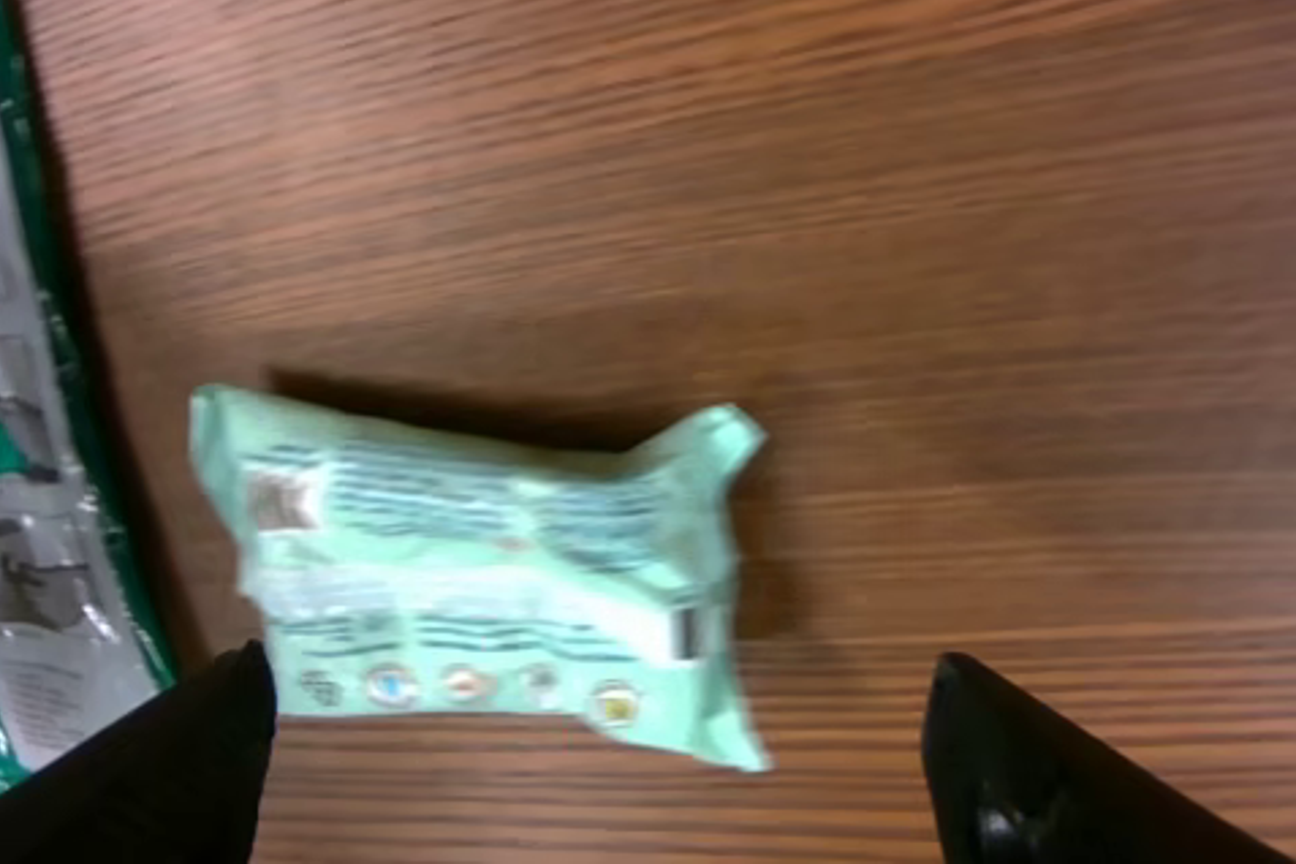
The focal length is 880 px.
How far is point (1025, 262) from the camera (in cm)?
16.1
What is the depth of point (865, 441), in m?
0.180
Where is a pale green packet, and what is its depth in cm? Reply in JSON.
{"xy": [482, 574], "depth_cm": 18.2}
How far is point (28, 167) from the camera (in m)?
0.201
